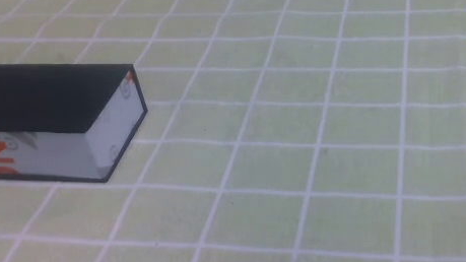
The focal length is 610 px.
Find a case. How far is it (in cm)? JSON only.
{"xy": [51, 108], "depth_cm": 35.2}
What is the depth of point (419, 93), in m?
0.402
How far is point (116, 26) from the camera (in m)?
0.513
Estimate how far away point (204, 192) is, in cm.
34.4
